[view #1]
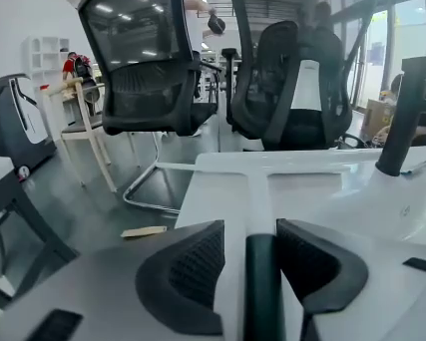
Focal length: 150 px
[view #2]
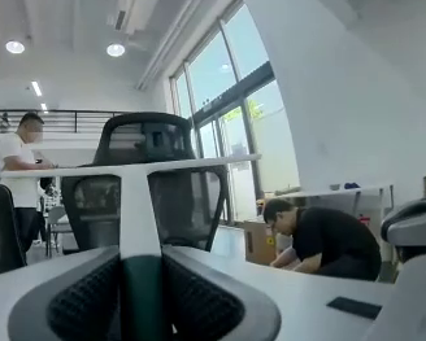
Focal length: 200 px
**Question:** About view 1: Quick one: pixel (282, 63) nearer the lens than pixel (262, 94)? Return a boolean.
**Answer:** true

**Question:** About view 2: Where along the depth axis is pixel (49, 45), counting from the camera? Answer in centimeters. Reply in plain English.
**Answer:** Looking through the camera, pixel (49, 45) is about 384 centimeters away.

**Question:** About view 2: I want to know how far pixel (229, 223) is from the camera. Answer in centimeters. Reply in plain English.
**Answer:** The distance between the lens and pixel (229, 223) is 418 centimeters.

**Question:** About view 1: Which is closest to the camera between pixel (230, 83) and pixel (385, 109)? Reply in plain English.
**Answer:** In the depth comparison of pixel (230, 83) and pixel (385, 109), the closer one is pixel (230, 83).

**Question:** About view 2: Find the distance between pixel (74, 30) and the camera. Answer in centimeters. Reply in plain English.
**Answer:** The camera sees pixel (74, 30) at a depth of 371 centimeters.

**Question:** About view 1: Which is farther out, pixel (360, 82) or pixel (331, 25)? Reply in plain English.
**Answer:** For pixel (360, 82) versus pixel (331, 25), the deeper object is pixel (360, 82).

